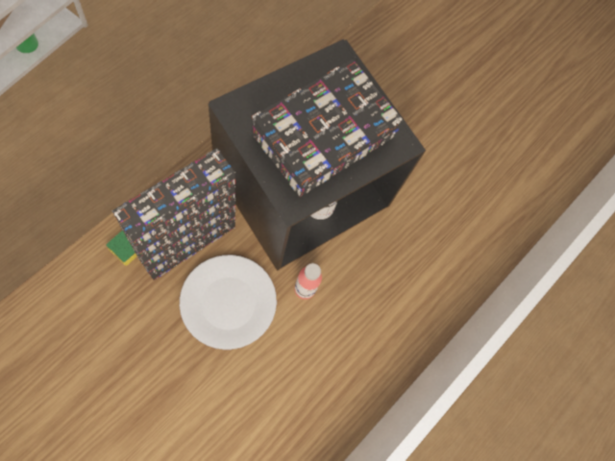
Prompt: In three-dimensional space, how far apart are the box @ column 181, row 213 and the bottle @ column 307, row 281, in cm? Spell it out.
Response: Twenty-nine centimetres.

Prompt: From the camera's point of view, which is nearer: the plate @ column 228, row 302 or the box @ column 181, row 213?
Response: The box.

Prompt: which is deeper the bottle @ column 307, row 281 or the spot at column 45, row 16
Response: The spot at column 45, row 16.

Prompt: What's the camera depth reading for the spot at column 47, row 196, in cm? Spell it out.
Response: One hundred ninety-nine centimetres.

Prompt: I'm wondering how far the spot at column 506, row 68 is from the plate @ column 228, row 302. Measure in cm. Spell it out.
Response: Ninety-three centimetres.

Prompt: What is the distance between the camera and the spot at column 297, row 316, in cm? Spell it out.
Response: One hundred twenty-eight centimetres.

